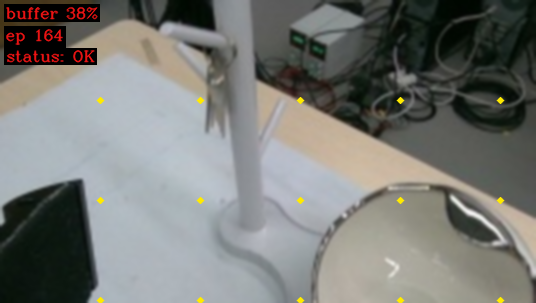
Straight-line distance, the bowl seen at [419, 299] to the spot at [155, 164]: 274mm.
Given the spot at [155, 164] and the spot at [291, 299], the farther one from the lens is the spot at [155, 164].
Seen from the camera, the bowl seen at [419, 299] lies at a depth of 323mm.
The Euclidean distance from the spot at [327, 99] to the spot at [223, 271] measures 1254mm.
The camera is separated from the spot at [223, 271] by 378mm.
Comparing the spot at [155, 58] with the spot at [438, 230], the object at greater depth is the spot at [155, 58].
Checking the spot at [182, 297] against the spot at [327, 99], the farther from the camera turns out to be the spot at [327, 99].
